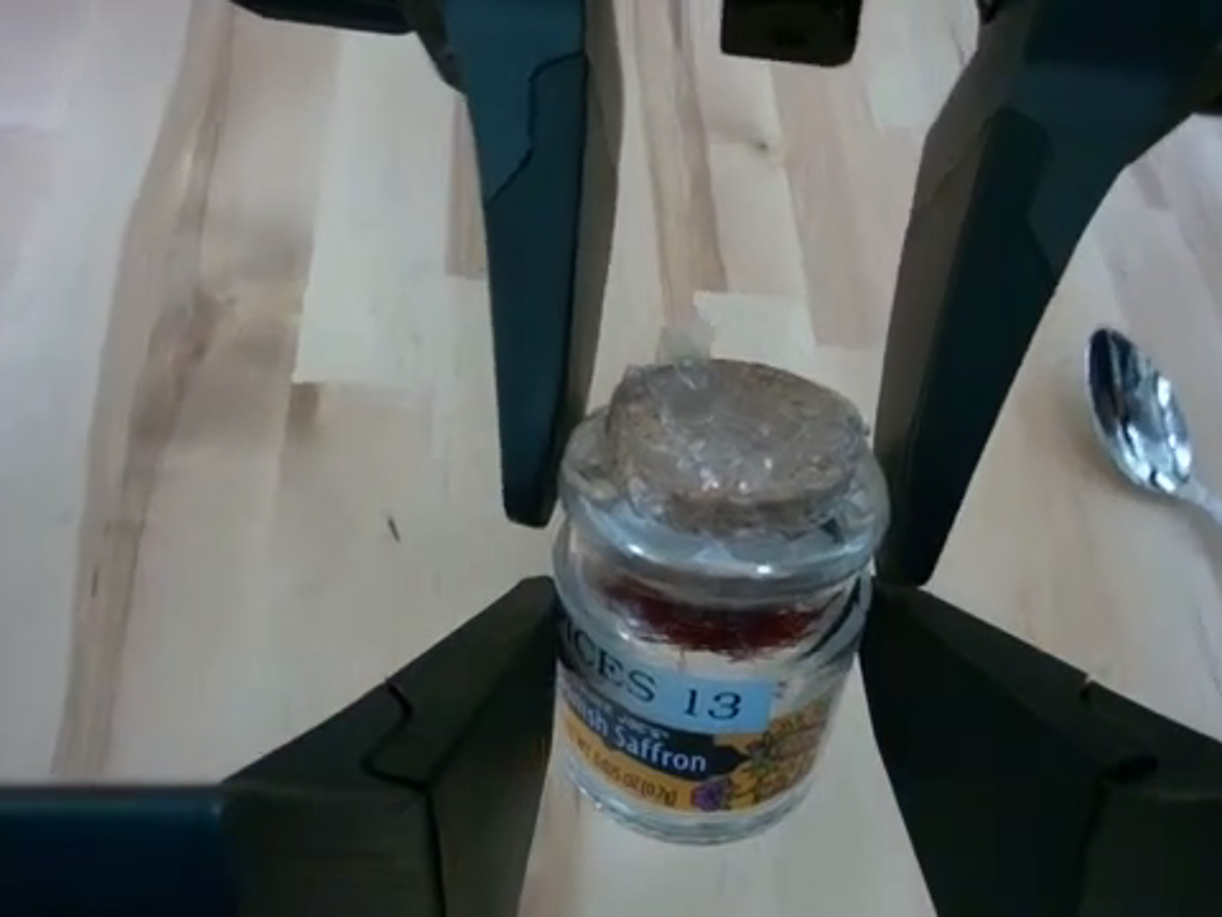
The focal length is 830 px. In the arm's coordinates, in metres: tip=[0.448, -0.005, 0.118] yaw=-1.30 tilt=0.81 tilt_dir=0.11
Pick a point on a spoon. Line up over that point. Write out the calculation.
Spoon: at (1141, 424)
Spot straight below the gripper: (712, 609)
Offset right in the picture ≈ 0.189 m
Offset up in the picture ≈ 0.109 m
Picture right, in the arm's axes = (cos(yaw), sin(yaw)) = (cos(-1.30), sin(-1.30)) = (0.267, -0.964)
Picture up, in the arm's axes = (-sin(yaw), cos(yaw)) = (0.964, 0.267)
Move = offset right * picture right + offset up * picture up = 0.189 * (0.267, -0.964) + 0.109 * (0.964, 0.267) = (0.156, -0.153) m
New position = tip + move = (0.448, -0.005) + (0.156, -0.153) = (0.604, -0.158) m
Distance to move = sqrt(0.156^2 + (-0.153)^2) = 0.219 m
Lined up before moving (within 0.02 m)? 0.219 >= 0.02, so no
